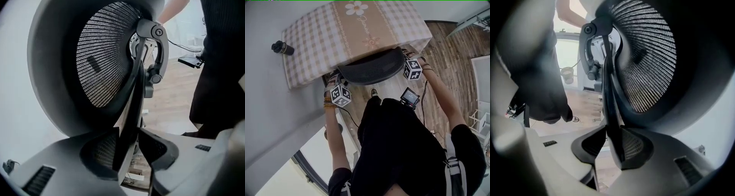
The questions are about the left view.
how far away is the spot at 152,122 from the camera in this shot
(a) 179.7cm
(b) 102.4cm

(b) 102.4cm

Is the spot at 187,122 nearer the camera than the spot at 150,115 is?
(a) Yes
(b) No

(a) Yes

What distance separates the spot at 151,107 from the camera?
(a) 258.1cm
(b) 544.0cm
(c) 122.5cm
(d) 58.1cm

(c) 122.5cm

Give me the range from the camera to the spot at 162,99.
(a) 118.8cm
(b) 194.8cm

(a) 118.8cm

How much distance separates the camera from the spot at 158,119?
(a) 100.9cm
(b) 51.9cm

(a) 100.9cm

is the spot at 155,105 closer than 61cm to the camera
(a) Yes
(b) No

(b) No

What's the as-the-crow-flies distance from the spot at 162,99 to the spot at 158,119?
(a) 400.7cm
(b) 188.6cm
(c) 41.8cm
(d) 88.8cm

(c) 41.8cm

